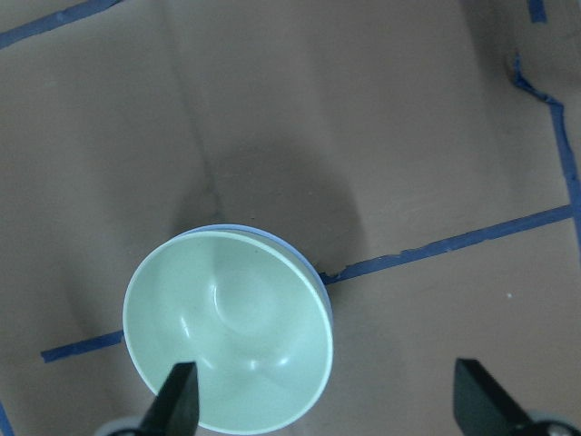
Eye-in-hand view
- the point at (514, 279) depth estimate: 31 centimetres
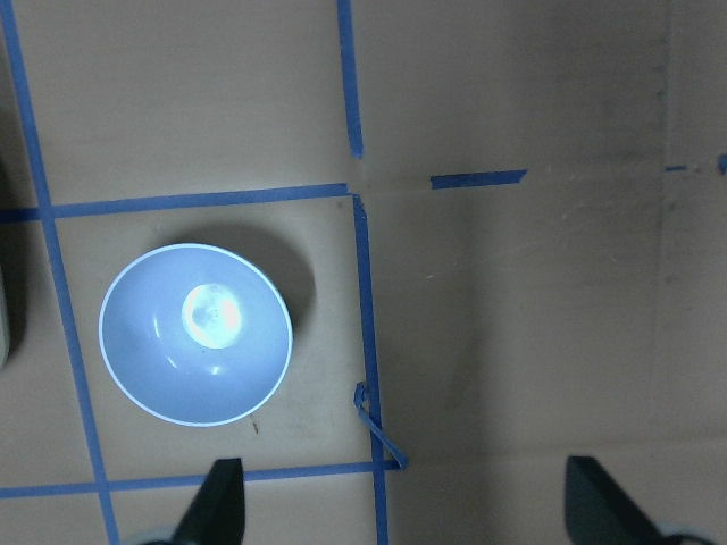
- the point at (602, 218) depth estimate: 41 centimetres
